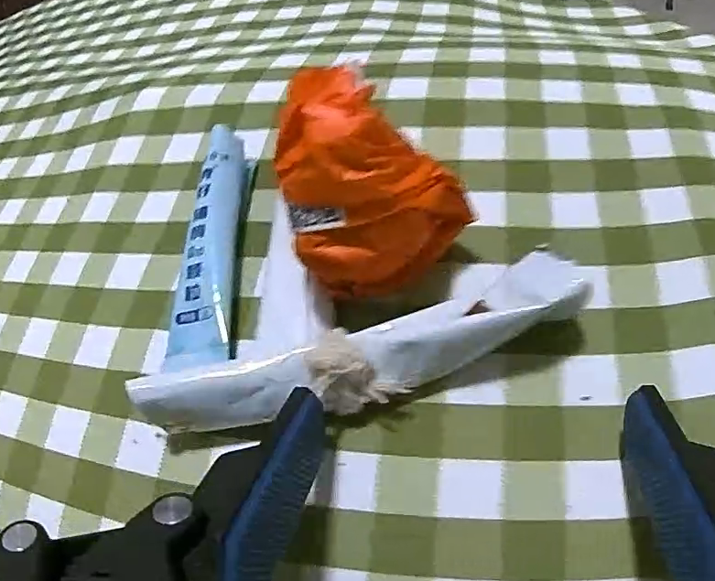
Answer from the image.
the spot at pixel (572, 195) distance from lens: 16.2 centimetres
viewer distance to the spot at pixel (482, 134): 18.2 centimetres
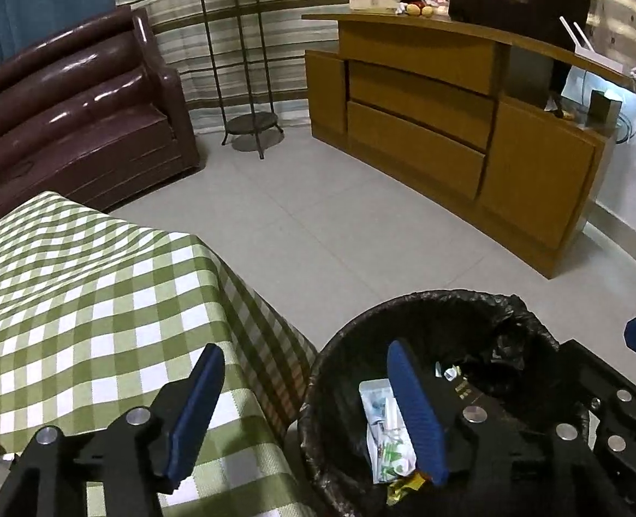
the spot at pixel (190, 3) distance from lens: 136.7 centimetres
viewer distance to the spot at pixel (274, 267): 103.5 centimetres
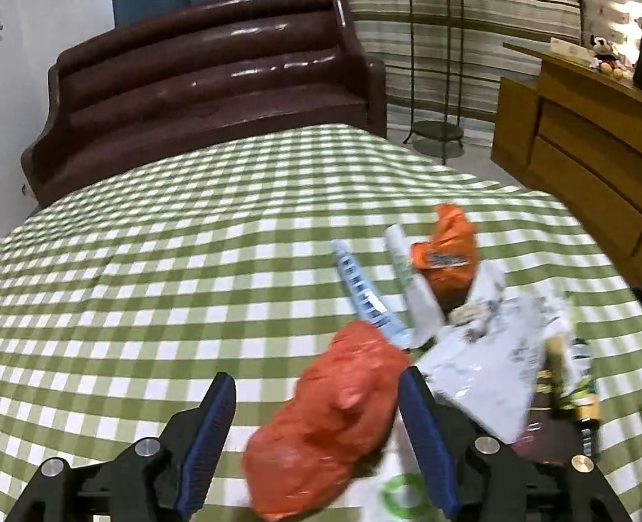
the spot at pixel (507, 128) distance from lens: 143.7 centimetres
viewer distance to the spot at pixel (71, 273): 26.7 centimetres
